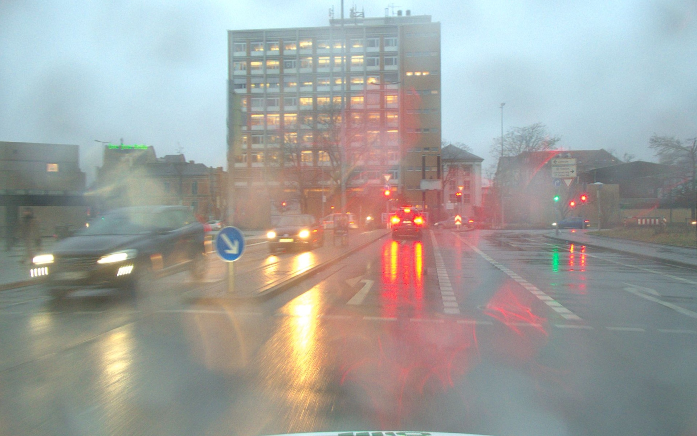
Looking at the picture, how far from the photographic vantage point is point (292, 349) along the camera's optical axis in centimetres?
1020

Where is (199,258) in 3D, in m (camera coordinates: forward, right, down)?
(10.23, -2.69, 0.73)

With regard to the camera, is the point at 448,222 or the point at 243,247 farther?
the point at 448,222

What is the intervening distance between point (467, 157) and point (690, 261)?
3190cm

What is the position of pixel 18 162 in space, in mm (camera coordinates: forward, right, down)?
(50026, -28658, -4235)

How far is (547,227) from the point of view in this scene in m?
42.0

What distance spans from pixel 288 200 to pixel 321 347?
8.34ft

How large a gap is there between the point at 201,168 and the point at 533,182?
35.7 m

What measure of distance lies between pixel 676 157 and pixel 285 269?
56.7m

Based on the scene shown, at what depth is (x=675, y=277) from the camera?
56.5 metres

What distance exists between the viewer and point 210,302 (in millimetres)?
10145

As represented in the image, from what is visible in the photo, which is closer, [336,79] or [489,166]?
[336,79]

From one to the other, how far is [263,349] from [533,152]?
3566cm

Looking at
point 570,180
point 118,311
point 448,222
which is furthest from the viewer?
point 448,222

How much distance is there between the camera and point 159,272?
10.0 meters

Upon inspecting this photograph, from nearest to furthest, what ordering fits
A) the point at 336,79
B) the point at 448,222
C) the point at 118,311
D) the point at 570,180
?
the point at 118,311
the point at 336,79
the point at 570,180
the point at 448,222

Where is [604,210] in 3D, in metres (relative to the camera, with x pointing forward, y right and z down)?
(40.73, 17.43, -0.25)

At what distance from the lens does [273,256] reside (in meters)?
10.4

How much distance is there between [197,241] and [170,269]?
0.64 m

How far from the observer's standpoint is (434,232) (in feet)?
166

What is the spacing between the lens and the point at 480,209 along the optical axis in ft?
164

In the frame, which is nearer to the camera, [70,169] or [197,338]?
[197,338]

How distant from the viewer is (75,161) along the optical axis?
171 ft
